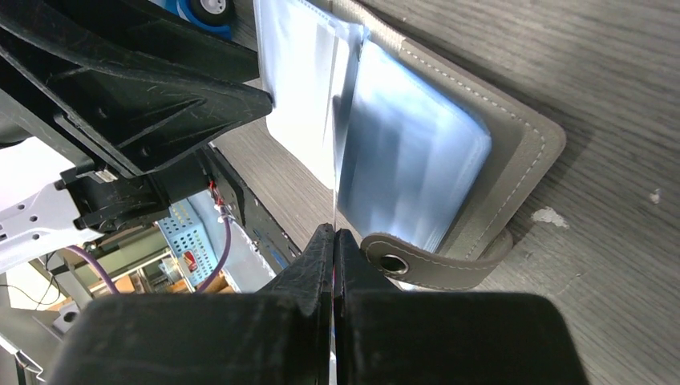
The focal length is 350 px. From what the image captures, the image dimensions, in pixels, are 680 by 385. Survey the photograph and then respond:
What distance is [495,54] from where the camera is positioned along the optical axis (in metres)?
0.097

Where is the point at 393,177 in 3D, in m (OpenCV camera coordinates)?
(0.020, -0.006, 0.139)

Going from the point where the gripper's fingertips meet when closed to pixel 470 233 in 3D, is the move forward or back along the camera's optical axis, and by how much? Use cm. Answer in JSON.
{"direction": "back", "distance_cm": 3.1}

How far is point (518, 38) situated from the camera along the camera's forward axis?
0.091m

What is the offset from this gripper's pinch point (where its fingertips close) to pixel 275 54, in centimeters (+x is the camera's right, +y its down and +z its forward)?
(-3.0, -8.6, 2.2)

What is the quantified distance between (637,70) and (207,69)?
19.5 centimetres

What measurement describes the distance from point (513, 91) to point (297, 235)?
235mm

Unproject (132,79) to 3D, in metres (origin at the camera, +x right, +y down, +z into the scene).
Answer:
(-0.098, -0.053, 0.161)

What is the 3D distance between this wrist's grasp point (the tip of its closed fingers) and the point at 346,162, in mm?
35

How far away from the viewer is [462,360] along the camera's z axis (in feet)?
0.101

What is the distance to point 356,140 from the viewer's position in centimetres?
15.0

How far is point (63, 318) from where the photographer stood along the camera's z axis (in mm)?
745

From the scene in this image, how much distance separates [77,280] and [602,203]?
957 mm

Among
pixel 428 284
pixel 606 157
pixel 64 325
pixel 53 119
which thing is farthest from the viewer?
pixel 64 325

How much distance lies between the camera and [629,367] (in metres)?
0.105

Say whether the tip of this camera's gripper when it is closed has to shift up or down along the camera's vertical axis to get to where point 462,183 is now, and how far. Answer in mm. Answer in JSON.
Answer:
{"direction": "up", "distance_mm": 20}

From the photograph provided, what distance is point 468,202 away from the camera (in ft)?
0.378

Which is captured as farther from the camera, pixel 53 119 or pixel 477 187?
pixel 53 119

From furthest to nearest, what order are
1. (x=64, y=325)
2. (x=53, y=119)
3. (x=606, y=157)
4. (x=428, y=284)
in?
(x=64, y=325) → (x=53, y=119) → (x=428, y=284) → (x=606, y=157)

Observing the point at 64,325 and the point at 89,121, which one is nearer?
the point at 89,121

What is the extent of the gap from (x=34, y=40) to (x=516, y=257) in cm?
19.1

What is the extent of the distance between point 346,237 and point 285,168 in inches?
5.92

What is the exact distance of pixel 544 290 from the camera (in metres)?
0.118

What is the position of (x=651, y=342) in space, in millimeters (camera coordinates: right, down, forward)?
(87, 42, 97)

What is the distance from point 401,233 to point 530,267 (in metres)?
0.050

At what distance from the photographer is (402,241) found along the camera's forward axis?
0.106 m
